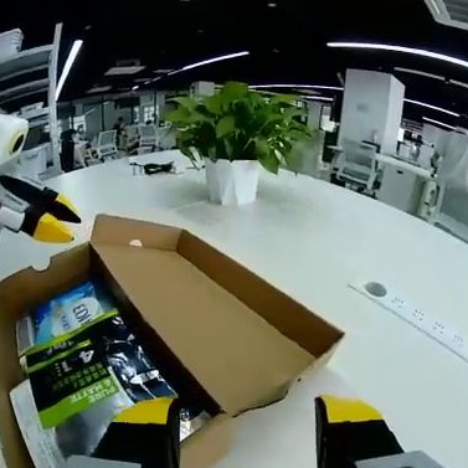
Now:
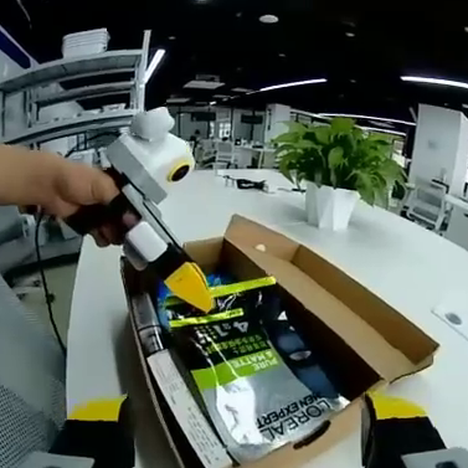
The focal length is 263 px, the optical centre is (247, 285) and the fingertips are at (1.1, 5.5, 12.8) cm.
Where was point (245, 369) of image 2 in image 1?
[82, 402]
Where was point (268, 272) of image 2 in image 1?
[122, 282]
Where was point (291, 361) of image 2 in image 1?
[131, 386]
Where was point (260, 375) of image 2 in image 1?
[95, 407]
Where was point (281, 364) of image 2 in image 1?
[118, 391]
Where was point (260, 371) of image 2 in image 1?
[95, 403]
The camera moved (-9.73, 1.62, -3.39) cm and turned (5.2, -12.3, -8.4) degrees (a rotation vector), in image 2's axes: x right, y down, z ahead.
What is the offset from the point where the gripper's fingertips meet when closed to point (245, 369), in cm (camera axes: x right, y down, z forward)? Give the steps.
Same point in image 1: (82, 402)
Lens distortion: too large to triangulate
Depth ≈ 20.8 cm
Right of the camera ≈ -0.1 cm
Down from the camera ≈ 6.9 cm
Offset = (right, down, depth) − fingertips = (-0.1, 6.9, 20.8) − (1.1, 5.5, 12.8) = (-1.2, 1.4, 8.0) cm
Between the fingers? no
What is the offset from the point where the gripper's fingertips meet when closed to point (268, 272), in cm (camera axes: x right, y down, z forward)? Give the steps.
Same point in image 1: (122, 282)
Lens distortion: too large to triangulate
Depth ≈ 30.0 cm
Right of the camera = (x − centre x) × depth / focal length = (268 − 247) × 30.0 / 263 = 2.4 cm
Down from the camera = (y − centre y) × depth / focal length = (272 − 285) × 30.0 / 263 = -1.5 cm
Offset = (right, down, depth) − fingertips = (2.4, -1.5, 30.0) − (1.1, 5.5, 12.8) = (1.3, -7.0, 17.2) cm
Between the fingers? no
